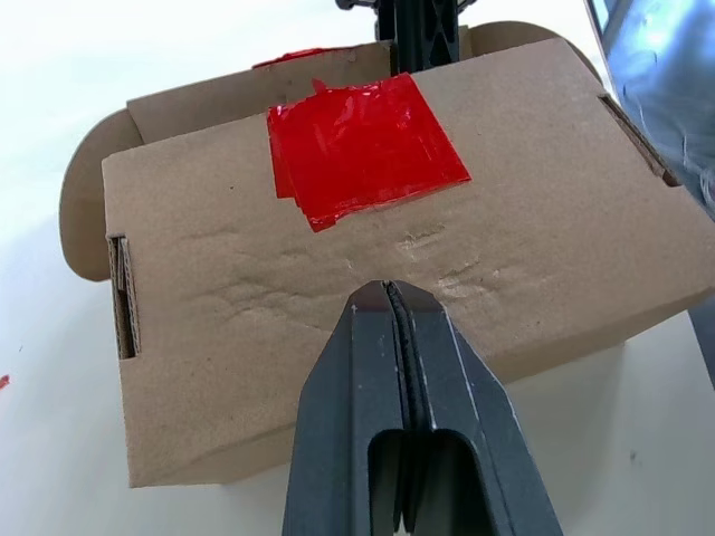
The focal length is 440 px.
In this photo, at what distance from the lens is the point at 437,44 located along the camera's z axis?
16.4cm

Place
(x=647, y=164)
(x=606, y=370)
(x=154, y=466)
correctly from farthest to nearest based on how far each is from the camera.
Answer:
(x=606, y=370)
(x=647, y=164)
(x=154, y=466)

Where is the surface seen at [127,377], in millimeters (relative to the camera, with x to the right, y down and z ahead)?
(-50, 24, 95)

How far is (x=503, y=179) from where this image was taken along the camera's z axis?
11.6 cm

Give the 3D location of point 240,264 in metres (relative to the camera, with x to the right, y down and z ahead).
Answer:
(-0.029, -0.001, 0.109)

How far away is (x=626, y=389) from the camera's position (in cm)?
15.8

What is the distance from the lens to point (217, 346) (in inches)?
3.90

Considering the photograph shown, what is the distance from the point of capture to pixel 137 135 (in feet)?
0.523

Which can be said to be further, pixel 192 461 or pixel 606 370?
pixel 606 370

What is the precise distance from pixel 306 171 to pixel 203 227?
0.101ft

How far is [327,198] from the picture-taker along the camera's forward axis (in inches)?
4.51

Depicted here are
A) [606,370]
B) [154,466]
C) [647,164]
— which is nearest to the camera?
[154,466]

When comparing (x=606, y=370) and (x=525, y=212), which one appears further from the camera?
(x=606, y=370)

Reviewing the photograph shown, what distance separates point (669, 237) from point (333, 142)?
89mm

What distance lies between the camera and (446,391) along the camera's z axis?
61 mm

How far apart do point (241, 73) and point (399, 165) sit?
0.275 feet

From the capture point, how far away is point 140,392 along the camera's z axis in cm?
9.3

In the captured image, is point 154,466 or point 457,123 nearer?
point 154,466

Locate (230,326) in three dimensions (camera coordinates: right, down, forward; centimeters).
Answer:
(-2.9, 1.3, 10.1)

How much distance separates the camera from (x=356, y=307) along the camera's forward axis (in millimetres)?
76

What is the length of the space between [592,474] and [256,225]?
134 mm

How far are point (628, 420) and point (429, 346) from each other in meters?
0.126
